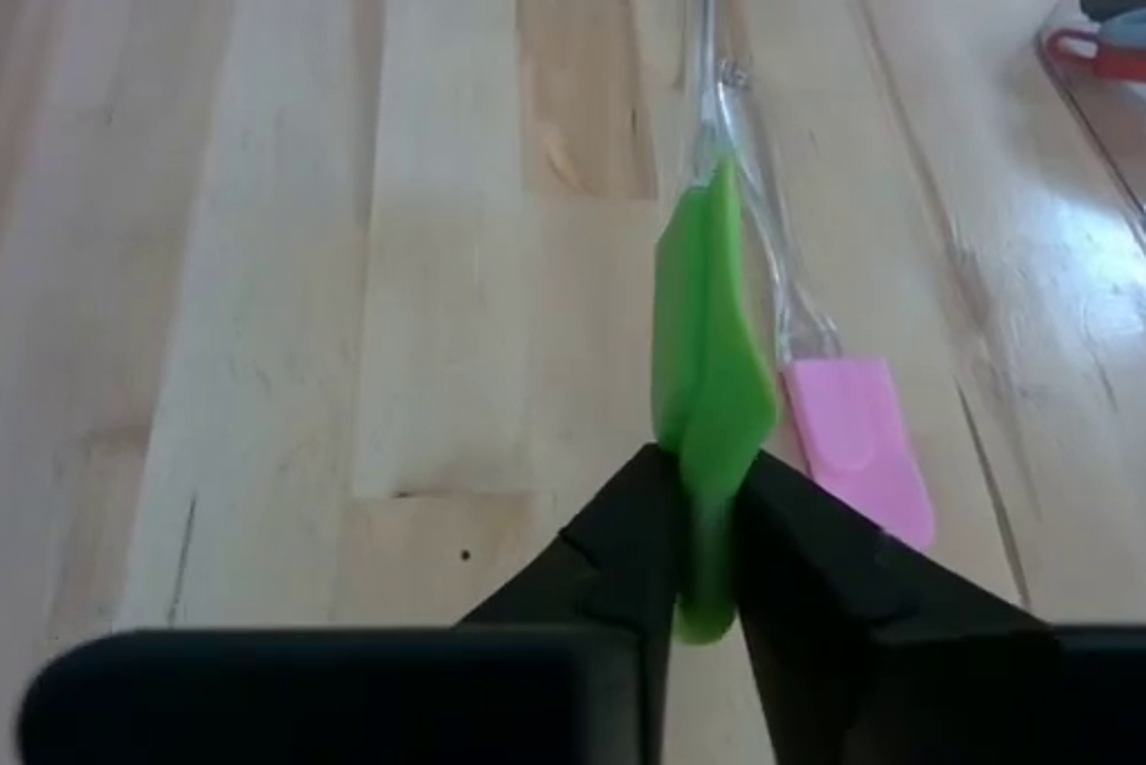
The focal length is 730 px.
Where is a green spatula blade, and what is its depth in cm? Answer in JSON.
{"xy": [712, 382], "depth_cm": 9.1}
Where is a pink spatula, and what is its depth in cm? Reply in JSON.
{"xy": [842, 386], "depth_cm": 21.2}
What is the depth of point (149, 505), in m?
0.166
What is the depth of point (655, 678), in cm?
7.3
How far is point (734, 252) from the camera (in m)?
0.099
